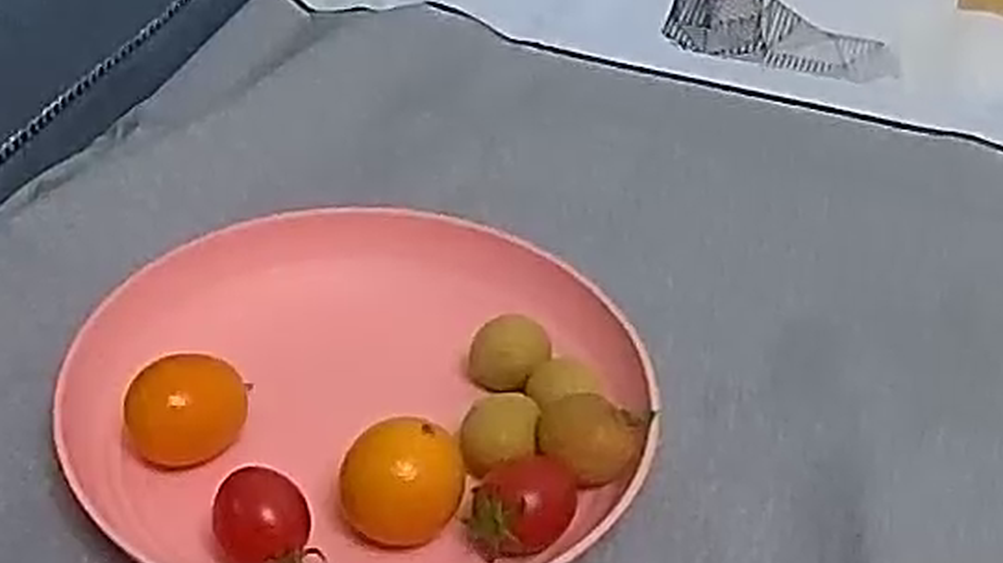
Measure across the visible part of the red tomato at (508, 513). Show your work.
Real size ≈ 3.6 cm
Opposite edges: (470, 533), (576, 480)
Size in pixels = √((576 - 470)² + (533 - 480)²) = 119 px
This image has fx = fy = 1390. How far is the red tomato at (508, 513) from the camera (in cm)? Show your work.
Depth = focal length · real size / size in pixels = 1390 · 3.6 / 119 = 42.1 cm
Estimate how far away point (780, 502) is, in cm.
44.6
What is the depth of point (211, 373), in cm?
45.1
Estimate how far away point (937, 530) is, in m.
0.431
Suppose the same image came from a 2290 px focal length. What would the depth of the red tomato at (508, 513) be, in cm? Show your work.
Depth = focal length · real size / size in pixels = 2290 · 3.6 / 119 = 69.3 cm
